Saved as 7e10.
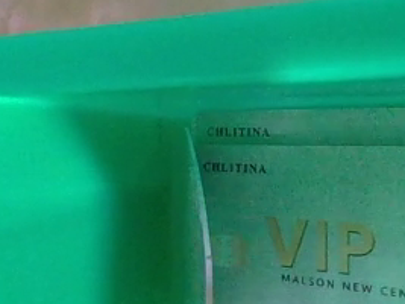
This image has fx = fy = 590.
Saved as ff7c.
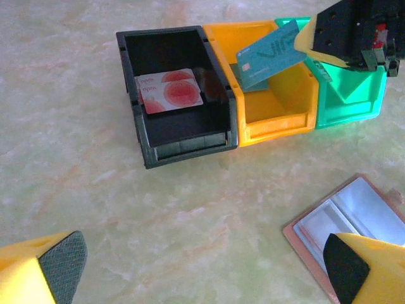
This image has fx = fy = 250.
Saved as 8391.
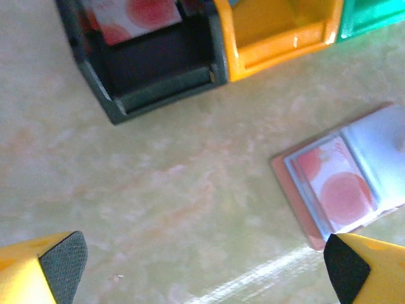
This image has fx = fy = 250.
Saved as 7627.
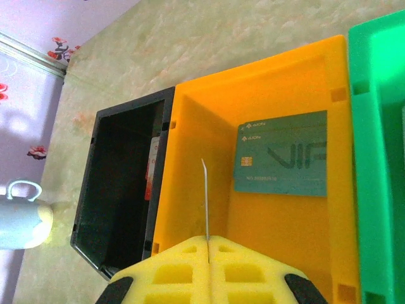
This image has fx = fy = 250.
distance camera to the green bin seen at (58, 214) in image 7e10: 13.1 cm
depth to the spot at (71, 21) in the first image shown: 19.9 cm
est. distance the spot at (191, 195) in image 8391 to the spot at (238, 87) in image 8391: 12.8 cm
